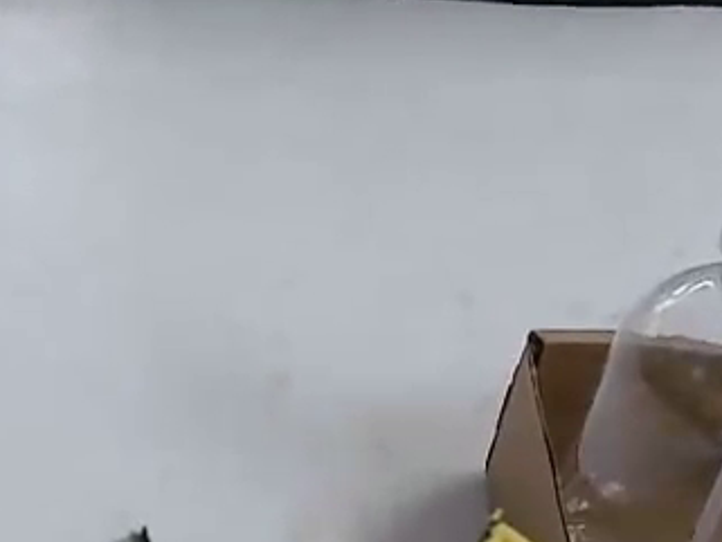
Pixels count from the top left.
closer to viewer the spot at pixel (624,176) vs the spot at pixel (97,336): the spot at pixel (97,336)
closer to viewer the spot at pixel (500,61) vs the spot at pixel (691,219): the spot at pixel (691,219)
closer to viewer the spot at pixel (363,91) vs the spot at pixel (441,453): the spot at pixel (441,453)
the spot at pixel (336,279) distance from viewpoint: 0.319 metres
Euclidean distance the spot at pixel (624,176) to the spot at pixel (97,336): 0.195 metres
